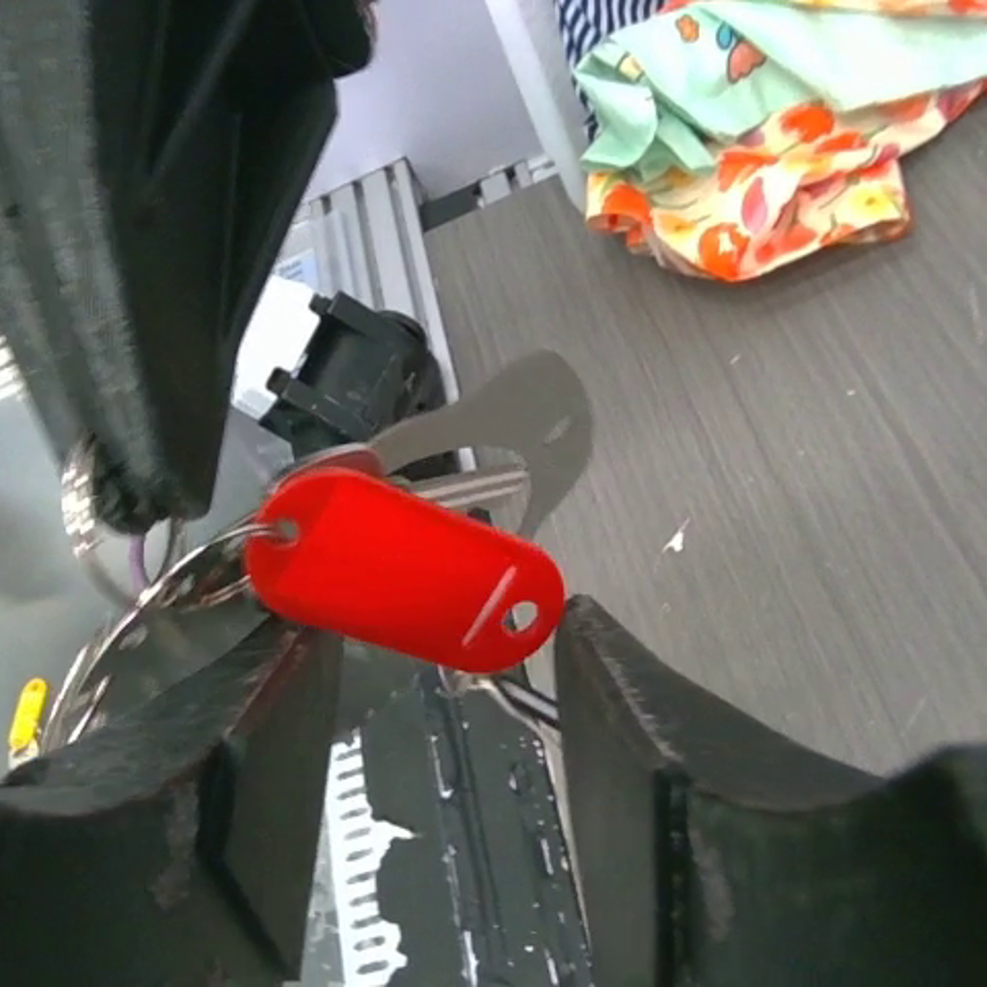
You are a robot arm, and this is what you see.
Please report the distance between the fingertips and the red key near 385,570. 1.2 inches
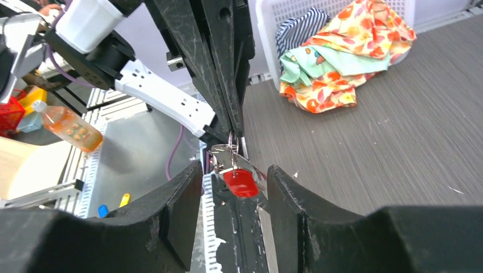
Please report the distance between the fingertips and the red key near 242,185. 1.8 inches
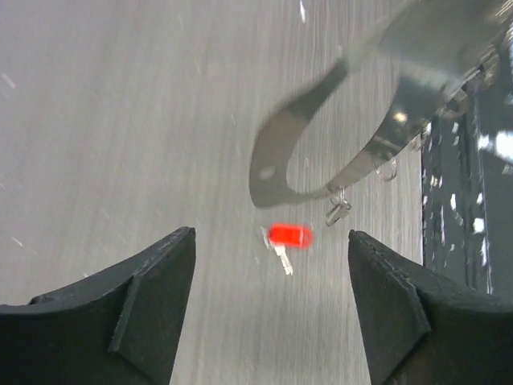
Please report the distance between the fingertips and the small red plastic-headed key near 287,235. 9.2 inches
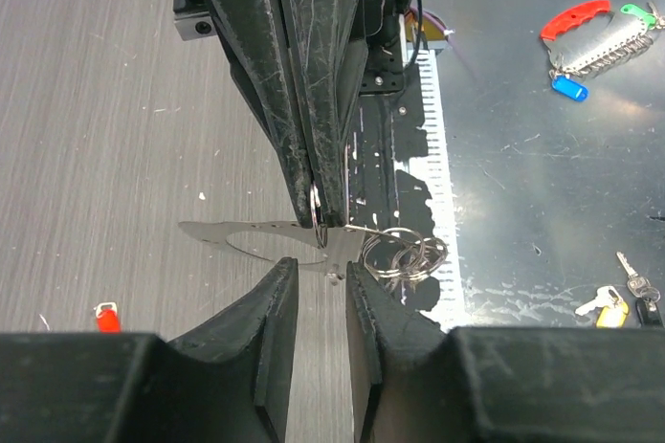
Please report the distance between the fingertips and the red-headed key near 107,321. 17.4 inches
